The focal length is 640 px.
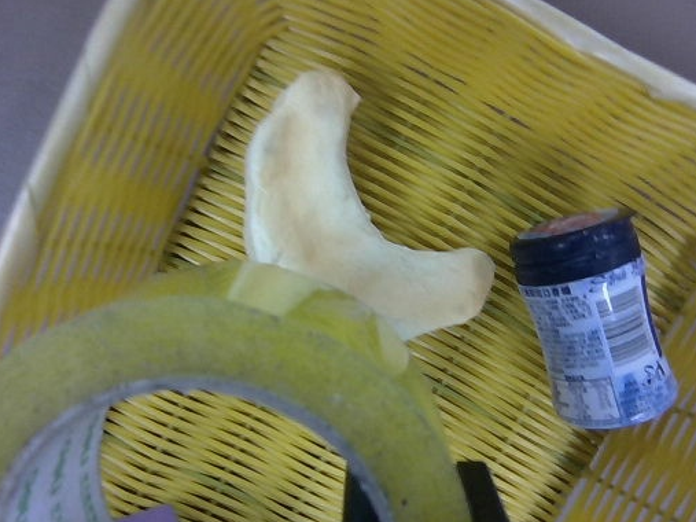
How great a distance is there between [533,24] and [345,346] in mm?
152

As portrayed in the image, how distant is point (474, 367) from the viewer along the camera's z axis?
289mm

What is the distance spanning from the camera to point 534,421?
0.955 ft

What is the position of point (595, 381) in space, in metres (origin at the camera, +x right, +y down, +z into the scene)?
(0.095, 0.046, 0.242)

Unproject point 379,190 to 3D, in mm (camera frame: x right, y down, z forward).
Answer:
(14, -30, 275)

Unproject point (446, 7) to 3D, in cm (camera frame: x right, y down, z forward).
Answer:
(3.6, -9.1, 23.1)

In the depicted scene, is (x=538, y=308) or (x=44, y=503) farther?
(x=538, y=308)

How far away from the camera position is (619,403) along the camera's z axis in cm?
24.0

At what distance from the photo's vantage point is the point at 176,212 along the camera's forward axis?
0.279 metres

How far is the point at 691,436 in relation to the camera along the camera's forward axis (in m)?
0.256

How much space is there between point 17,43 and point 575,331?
26.2 centimetres

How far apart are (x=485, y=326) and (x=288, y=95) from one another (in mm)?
132

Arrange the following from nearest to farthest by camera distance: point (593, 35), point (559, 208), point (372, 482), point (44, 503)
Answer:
1. point (372, 482)
2. point (44, 503)
3. point (593, 35)
4. point (559, 208)

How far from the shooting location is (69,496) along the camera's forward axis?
0.158m

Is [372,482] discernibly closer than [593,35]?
Yes

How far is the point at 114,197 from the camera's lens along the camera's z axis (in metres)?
0.246

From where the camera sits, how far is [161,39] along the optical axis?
23.0 cm

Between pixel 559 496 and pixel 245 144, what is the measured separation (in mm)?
217

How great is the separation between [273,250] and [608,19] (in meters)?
0.176

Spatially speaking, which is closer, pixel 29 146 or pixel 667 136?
pixel 667 136

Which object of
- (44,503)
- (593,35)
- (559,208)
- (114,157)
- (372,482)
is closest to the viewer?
(372,482)

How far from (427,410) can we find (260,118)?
7.00 inches

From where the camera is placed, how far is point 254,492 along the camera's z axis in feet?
0.972
